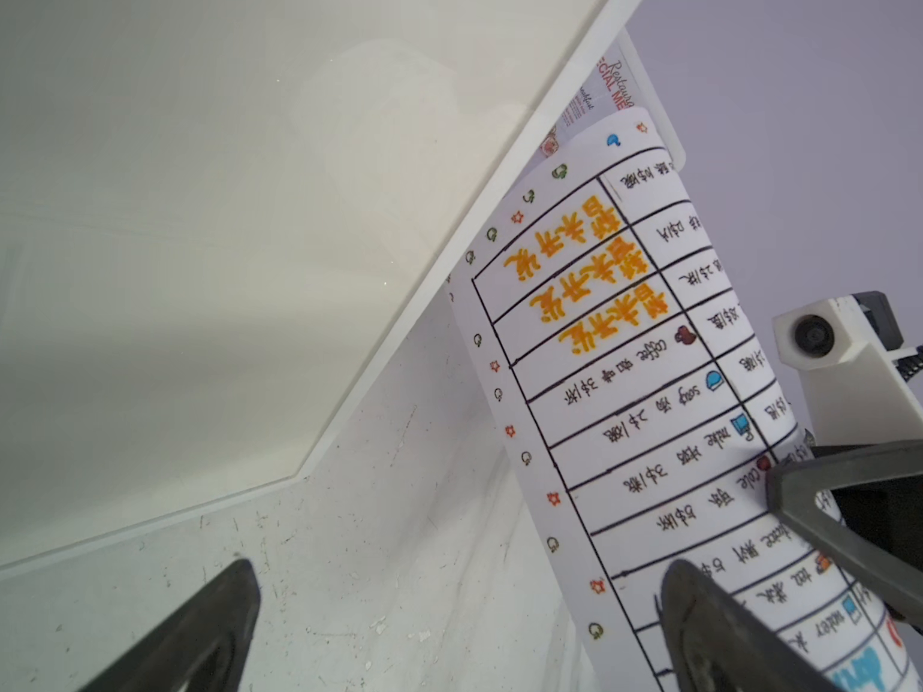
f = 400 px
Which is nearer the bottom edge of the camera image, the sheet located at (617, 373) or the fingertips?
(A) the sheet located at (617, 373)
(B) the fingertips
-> (B)
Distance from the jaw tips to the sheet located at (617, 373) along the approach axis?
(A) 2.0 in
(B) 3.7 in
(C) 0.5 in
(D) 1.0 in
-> (B)
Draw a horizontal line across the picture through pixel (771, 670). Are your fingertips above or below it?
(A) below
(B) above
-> (B)
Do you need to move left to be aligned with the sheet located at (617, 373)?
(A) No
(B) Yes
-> (A)
